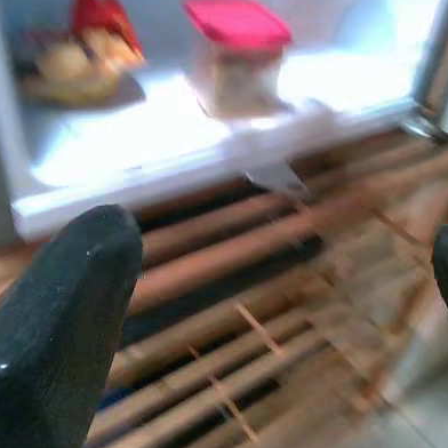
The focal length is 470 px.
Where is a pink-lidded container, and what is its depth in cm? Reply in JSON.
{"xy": [245, 38], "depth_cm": 33.5}
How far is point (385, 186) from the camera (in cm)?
45.3
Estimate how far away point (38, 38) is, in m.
0.315
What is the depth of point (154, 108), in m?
0.341
